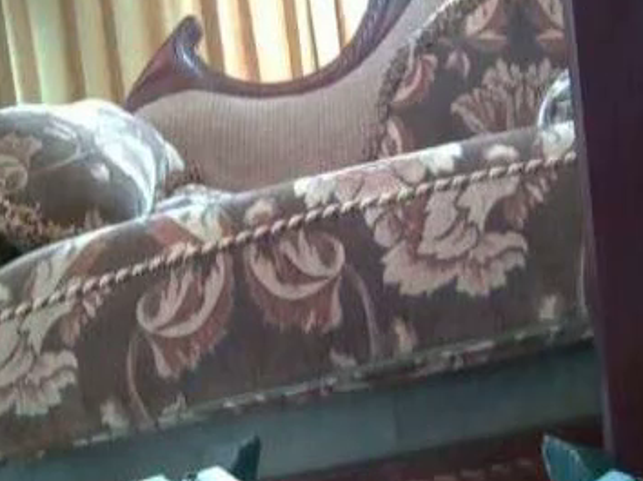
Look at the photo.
What's the z-distance of the point at column 280, row 195 from the camera (centimetres)?
=> The point at column 280, row 195 sits about 81.2 cm away.
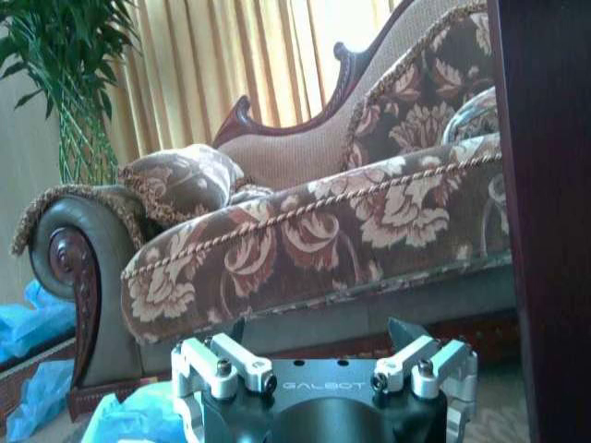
What's the z-distance of the point at column 67, row 165 from the camera (centimetres)?
=> The point at column 67, row 165 sits about 176.3 cm away.
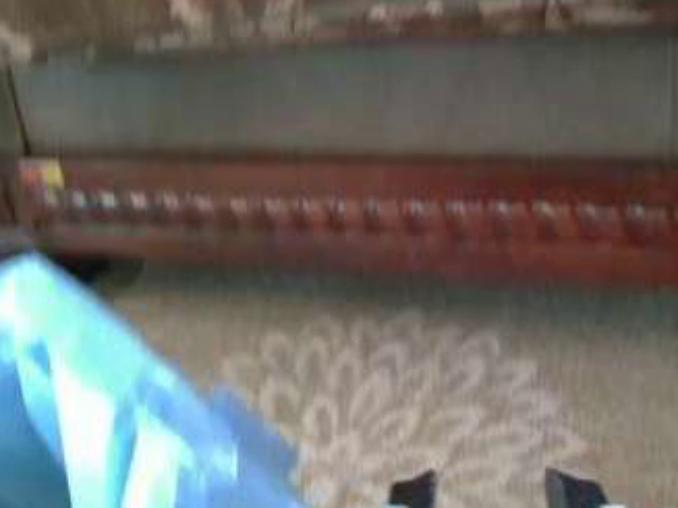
What's the z-distance of the point at column 272, row 90 from the camera (centimetres)?
=> The point at column 272, row 90 sits about 65.0 cm away.
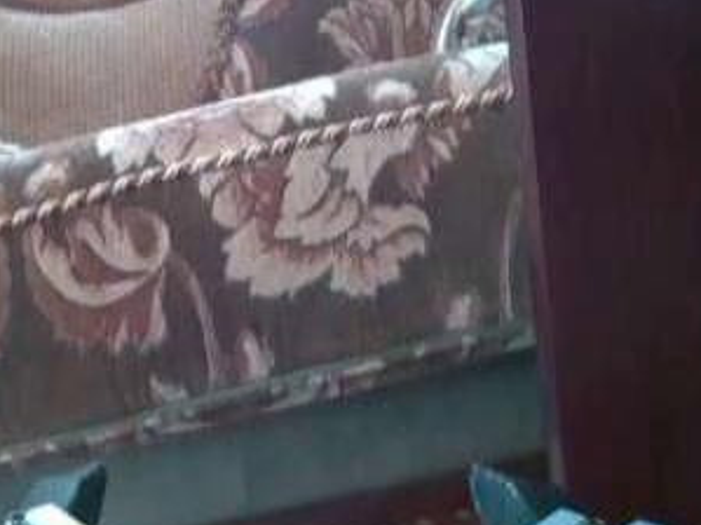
What's the z-distance of the point at column 26, row 174 from the camera (centimetres)?
=> The point at column 26, row 174 sits about 67.9 cm away.
